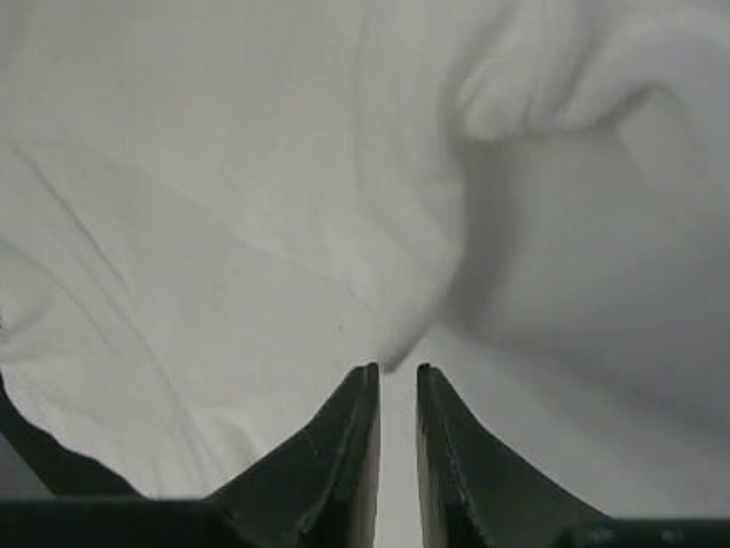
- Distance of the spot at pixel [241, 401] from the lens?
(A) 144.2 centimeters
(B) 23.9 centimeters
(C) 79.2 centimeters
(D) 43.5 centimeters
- (B) 23.9 centimeters
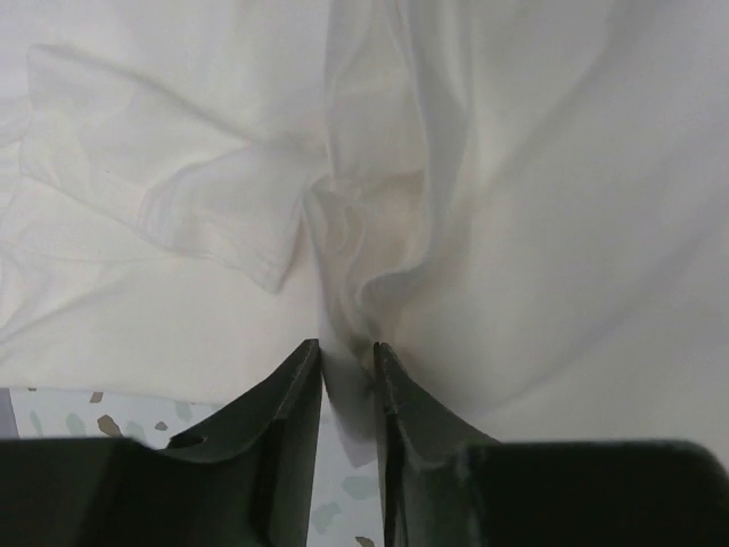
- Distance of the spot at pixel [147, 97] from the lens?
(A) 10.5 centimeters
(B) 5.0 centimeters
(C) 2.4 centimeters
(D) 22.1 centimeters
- (D) 22.1 centimeters
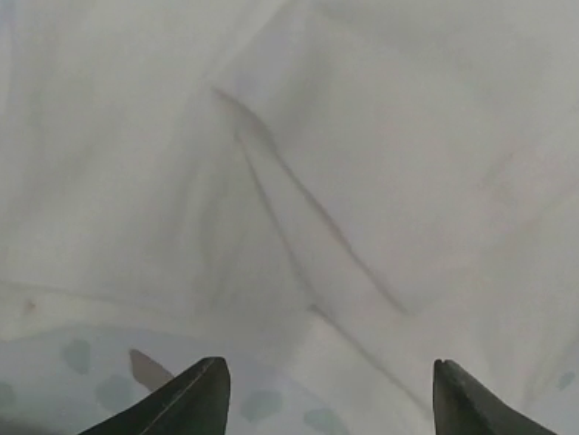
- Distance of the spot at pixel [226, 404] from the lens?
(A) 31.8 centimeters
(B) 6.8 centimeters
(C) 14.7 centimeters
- (C) 14.7 centimeters
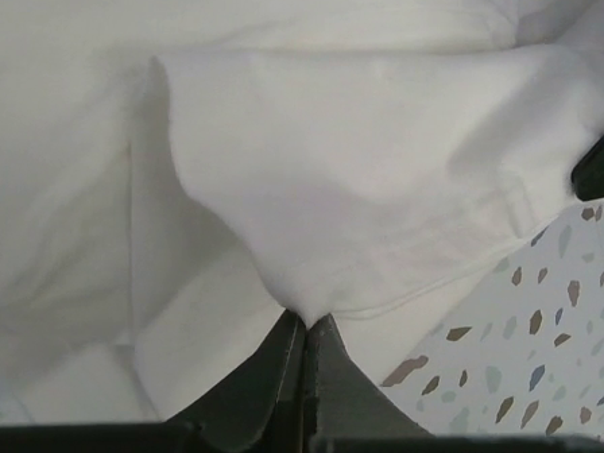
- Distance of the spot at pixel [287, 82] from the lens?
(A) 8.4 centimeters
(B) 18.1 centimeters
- (B) 18.1 centimeters
